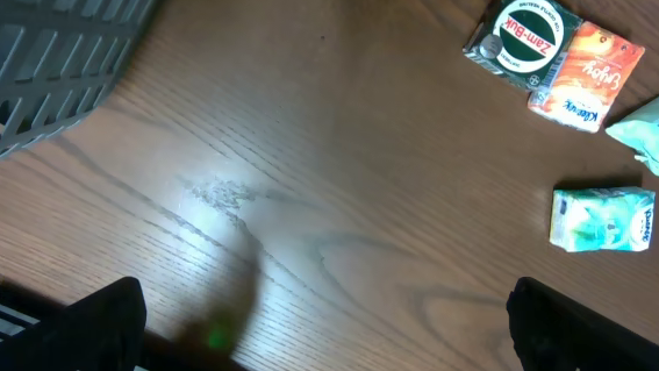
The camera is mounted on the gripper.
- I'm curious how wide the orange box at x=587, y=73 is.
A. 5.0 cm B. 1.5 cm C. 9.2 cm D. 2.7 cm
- A
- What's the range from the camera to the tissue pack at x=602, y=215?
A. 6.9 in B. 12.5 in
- B
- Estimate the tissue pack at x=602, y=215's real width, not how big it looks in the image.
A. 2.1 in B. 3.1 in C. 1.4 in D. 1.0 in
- A
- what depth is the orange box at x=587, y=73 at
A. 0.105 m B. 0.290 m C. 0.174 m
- B
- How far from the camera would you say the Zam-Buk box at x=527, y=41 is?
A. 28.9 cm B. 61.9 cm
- A
